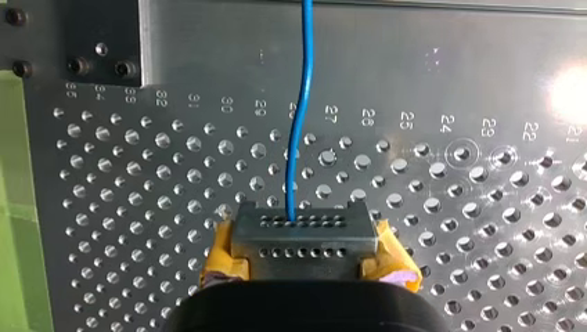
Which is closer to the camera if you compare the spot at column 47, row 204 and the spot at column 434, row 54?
the spot at column 434, row 54
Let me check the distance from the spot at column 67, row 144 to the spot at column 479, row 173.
247 millimeters
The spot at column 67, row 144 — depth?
266 millimeters
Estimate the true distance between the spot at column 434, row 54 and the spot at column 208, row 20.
120 millimeters
